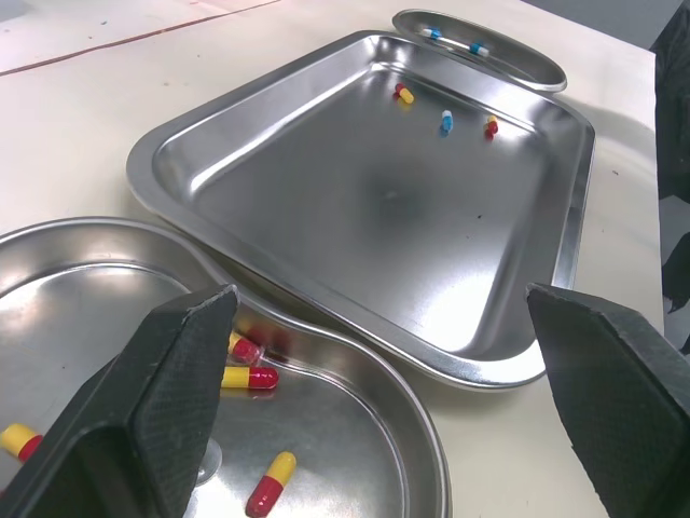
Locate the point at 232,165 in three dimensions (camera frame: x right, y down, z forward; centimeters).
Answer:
(-6.3, -5.2, 23.2)

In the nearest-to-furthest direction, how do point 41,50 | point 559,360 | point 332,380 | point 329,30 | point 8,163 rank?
point 559,360, point 332,380, point 8,163, point 41,50, point 329,30

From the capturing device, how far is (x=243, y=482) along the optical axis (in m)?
0.130

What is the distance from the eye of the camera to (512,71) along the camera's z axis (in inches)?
16.93

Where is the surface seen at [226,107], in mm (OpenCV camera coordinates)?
(-67, -85, 234)

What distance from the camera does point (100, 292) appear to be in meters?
0.159

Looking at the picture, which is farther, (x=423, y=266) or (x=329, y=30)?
(x=329, y=30)

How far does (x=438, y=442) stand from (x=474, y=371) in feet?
0.098

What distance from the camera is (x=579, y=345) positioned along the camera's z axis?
7.6 centimetres

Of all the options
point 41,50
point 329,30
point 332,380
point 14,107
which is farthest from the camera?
point 329,30

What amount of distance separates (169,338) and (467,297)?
162 millimetres

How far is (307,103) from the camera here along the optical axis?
0.294 m

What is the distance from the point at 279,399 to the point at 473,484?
71 millimetres

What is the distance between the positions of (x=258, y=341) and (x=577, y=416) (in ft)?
0.359

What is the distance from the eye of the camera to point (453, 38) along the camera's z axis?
17.97 inches

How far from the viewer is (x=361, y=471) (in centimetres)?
13.6

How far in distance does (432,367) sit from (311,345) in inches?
1.71

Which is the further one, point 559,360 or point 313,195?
point 313,195

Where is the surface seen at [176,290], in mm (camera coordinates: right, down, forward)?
(-67, 12, 166)

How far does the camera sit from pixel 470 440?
150 mm

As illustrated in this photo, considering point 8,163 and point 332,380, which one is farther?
point 8,163

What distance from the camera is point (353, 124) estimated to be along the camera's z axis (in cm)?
29.1
